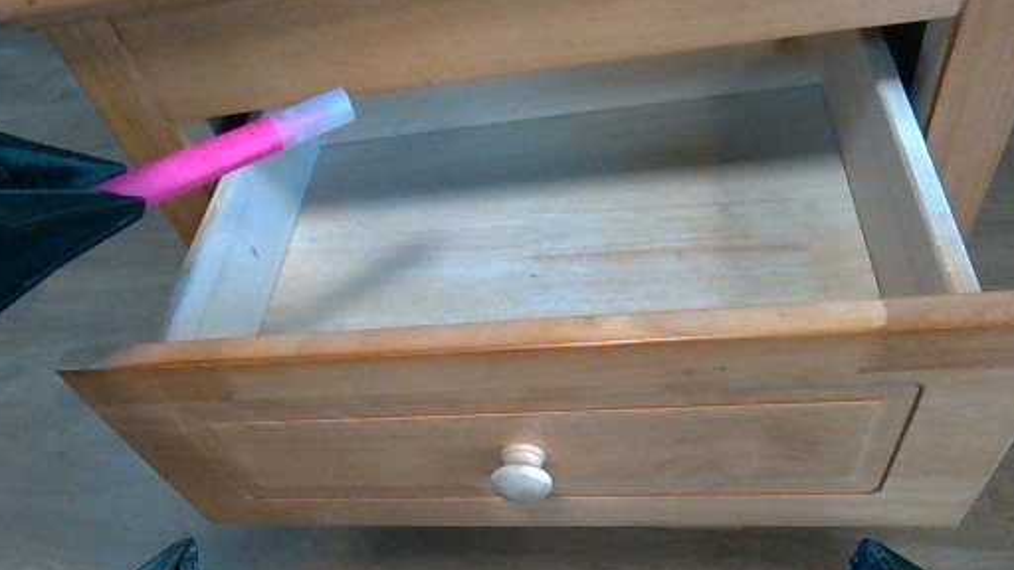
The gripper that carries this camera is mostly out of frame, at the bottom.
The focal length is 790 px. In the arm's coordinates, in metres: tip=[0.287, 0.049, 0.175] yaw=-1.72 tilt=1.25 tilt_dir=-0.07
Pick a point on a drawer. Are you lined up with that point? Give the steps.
Drawer: pixel (702, 442)
Going straight down, the gripper lands: below the picture
Offset right in the picture ≈ 0.051 m
Offset up in the picture ≈ 0.135 m
Picture right, in the arm's axes = (cos(yaw), sin(yaw)) = (cos(-1.72), sin(-1.72)) = (-0.149, -0.989)
Picture up, in the arm's axes = (-sin(yaw), cos(yaw)) = (0.989, -0.149)
Move = offset right × picture right + offset up × picture up = 0.051 × (-0.149, -0.989) + 0.135 × (0.989, -0.149) = (0.126, -0.071) m
Goal = tip + move = (0.287, 0.049) + (0.126, -0.071) = (0.413, -0.022) m
Length of the move = √(0.126² + (-0.071)²) = 0.145 m
Lined up (within 0.02 m)? 0.145 ≥ 0.02, so no
